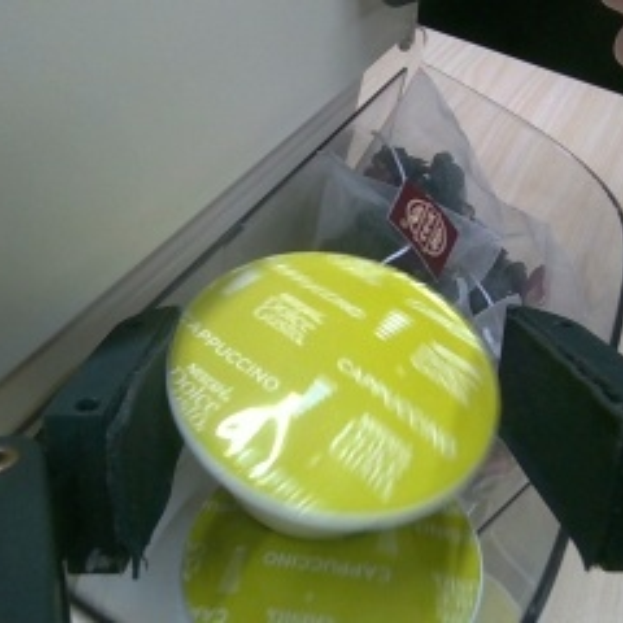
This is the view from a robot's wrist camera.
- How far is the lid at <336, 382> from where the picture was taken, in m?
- 0.080m
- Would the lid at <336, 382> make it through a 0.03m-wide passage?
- no
